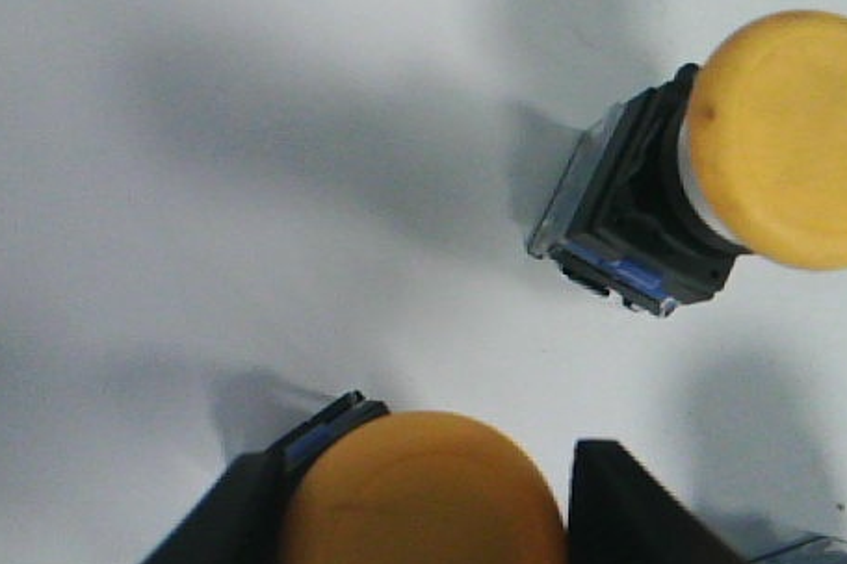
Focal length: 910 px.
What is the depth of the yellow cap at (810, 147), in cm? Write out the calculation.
Real size ≈ 3.9 cm
Edge pixels: (810, 12), (810, 268)
Size in pixels = 268 - 12 = 256 px
Depth = focal length × real size / size in pixels = 910 × 3.9 / 256 = 13.9 cm
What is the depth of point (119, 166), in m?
0.20
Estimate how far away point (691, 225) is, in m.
0.15
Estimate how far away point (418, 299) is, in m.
0.21
